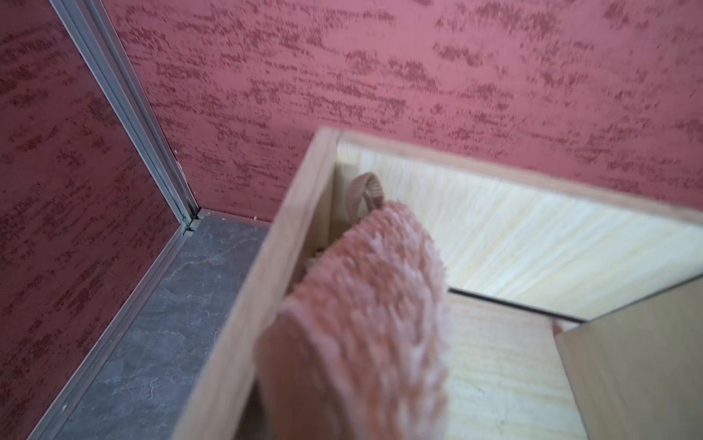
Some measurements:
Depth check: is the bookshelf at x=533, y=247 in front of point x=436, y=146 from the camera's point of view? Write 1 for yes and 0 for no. 1
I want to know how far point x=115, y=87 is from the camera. roughly 33.7 centimeters
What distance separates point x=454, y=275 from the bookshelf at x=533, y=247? roughly 4.6 centimeters
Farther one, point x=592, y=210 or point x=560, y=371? point x=560, y=371
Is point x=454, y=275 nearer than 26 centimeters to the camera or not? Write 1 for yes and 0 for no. 1
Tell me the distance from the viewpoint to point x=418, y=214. roughly 12.6 centimeters
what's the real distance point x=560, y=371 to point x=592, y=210 roughly 13.0 centimeters
